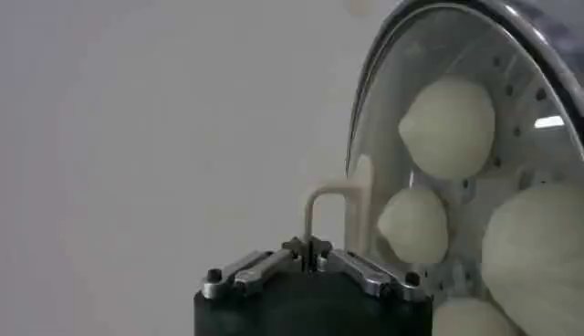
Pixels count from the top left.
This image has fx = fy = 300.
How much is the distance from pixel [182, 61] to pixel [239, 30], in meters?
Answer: 0.114
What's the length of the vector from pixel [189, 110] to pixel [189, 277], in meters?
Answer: 0.302
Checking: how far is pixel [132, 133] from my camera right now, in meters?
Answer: 0.533
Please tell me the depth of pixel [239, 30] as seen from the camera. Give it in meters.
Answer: 0.533
